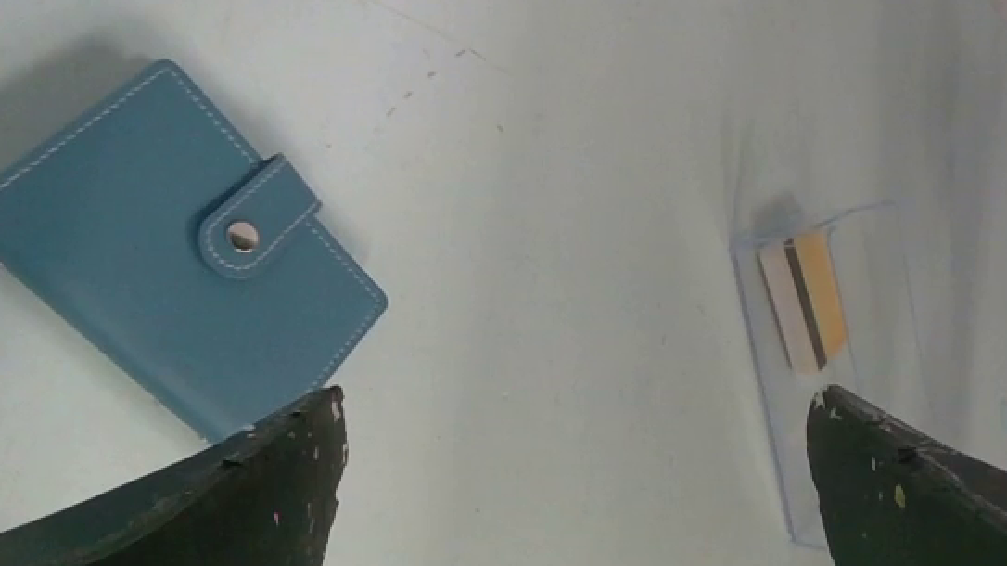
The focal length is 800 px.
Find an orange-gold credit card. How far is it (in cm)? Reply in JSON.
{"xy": [796, 262], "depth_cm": 48.3}
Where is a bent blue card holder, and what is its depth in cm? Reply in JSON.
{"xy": [151, 227], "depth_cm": 22.4}
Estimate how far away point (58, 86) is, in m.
0.23
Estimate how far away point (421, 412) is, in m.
0.31
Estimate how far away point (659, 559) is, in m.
0.41
